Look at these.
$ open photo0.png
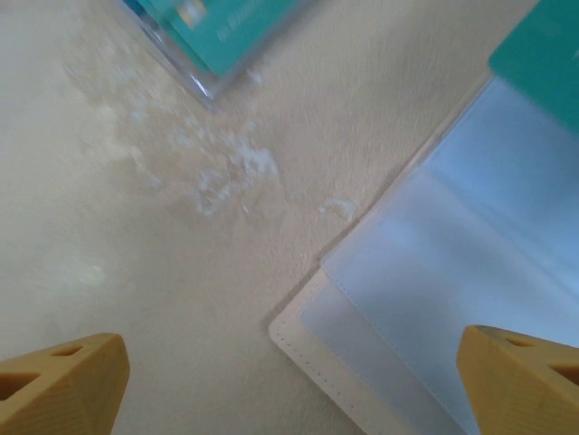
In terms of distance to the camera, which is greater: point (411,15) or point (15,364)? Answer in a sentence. Comparing point (15,364) and point (411,15), the more distant object is point (411,15).
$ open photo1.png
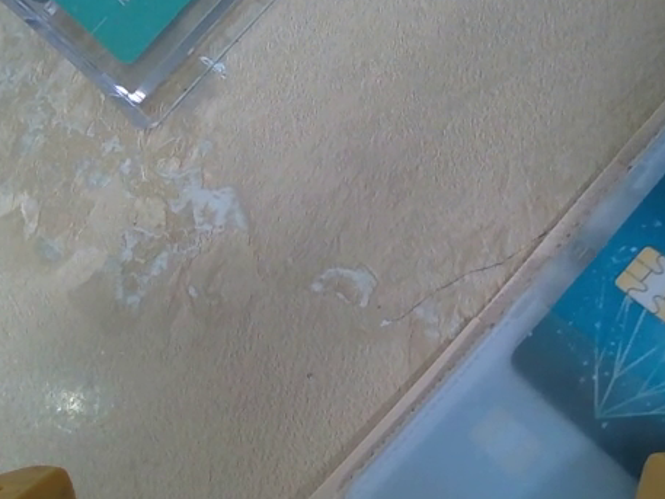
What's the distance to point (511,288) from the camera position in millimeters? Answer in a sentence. In this image, the depth of point (511,288) is roughly 116 mm.
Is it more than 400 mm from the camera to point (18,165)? no
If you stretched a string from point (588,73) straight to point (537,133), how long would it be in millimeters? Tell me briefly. As the crow flies, point (588,73) to point (537,133) is 18 mm.
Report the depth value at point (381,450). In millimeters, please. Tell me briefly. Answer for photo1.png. From the lens, point (381,450) is about 114 mm away.
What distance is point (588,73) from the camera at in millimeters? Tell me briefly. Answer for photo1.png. The depth of point (588,73) is 127 mm.
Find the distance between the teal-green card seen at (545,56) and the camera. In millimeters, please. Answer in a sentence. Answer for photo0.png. The picture puts the teal-green card seen at (545,56) at a depth of 73 mm.
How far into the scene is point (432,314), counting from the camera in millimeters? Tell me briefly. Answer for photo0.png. Along the camera's viewing axis, point (432,314) is 123 mm out.
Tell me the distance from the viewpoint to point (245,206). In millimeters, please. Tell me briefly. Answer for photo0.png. The range from the camera to point (245,206) is 156 mm.
